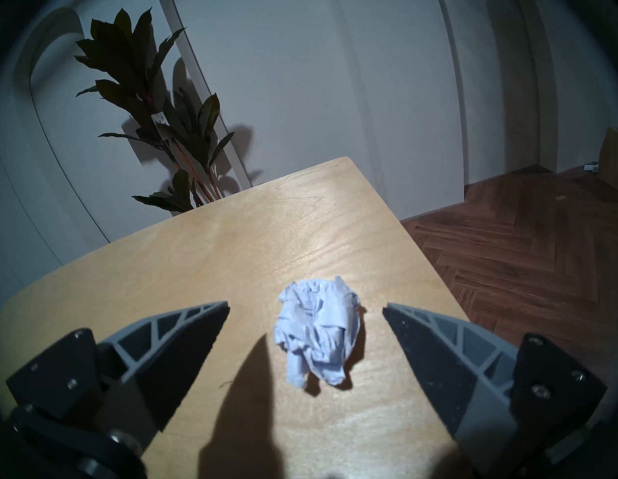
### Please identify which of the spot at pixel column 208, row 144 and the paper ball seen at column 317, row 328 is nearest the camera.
the paper ball seen at column 317, row 328

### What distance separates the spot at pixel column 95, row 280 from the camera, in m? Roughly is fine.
0.31 m

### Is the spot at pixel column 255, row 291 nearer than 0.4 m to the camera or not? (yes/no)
yes

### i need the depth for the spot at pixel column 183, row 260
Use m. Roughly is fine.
0.26 m

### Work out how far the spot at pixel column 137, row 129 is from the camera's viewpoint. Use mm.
1088 mm

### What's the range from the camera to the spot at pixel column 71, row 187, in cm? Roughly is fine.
145 cm

